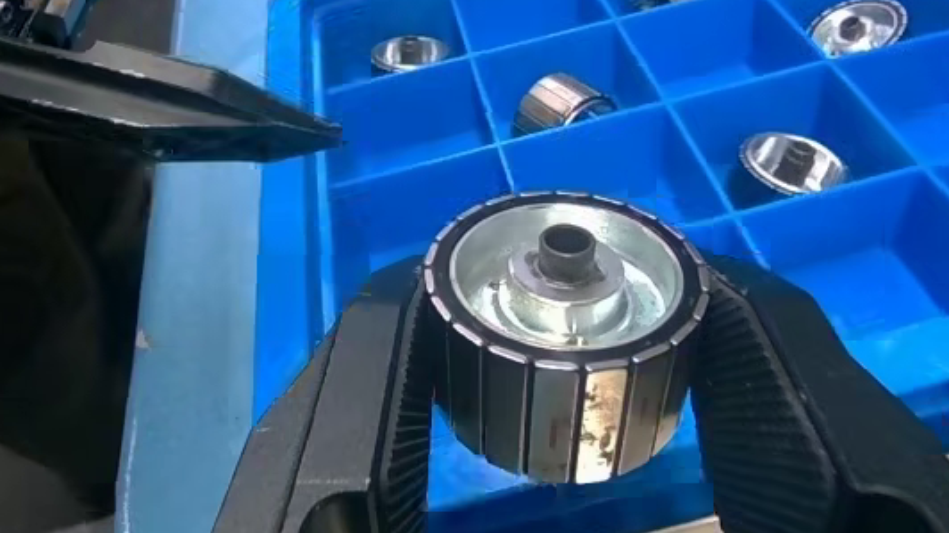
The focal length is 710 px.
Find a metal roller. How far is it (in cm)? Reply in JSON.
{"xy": [566, 300], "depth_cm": 8.1}
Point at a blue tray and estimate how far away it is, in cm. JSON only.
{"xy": [939, 118], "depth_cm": 23.9}
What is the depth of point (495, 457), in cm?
8.6
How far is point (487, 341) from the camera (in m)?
0.079
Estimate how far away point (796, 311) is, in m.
0.076
